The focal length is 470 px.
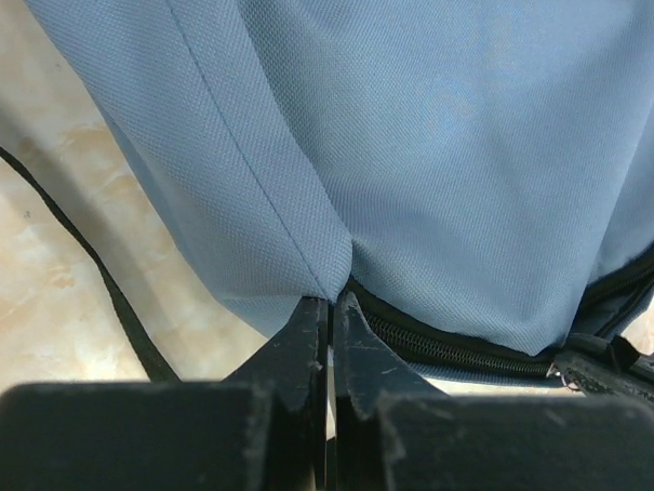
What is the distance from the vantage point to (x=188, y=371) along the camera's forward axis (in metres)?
0.21

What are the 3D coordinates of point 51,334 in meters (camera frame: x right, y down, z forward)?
(-0.109, 0.035, 0.185)

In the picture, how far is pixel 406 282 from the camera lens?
164mm

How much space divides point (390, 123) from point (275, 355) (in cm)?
11.3

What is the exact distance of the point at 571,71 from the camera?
0.22 m

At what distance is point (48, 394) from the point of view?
34 mm

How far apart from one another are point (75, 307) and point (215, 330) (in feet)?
0.20

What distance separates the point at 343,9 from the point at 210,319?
0.472ft

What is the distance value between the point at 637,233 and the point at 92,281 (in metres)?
0.26

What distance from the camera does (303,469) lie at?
58 millimetres

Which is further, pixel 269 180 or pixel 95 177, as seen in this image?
pixel 95 177

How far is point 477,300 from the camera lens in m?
0.18

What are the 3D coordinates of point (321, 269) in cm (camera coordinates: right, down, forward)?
(-0.2, 0.7, 13.1)

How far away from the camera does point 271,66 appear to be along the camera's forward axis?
153 millimetres

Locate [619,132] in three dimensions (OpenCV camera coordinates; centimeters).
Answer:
(14.2, -5.5, 22.3)

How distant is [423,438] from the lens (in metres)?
0.03

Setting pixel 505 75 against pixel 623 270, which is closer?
pixel 505 75

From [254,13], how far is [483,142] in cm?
10.6

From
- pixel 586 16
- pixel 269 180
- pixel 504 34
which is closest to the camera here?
pixel 269 180

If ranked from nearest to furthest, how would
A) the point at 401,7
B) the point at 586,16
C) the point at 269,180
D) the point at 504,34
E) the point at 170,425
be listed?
the point at 170,425, the point at 269,180, the point at 401,7, the point at 504,34, the point at 586,16

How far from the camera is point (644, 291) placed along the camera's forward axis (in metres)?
0.23

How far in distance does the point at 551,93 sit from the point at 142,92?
0.18 meters

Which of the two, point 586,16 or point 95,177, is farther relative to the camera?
point 586,16
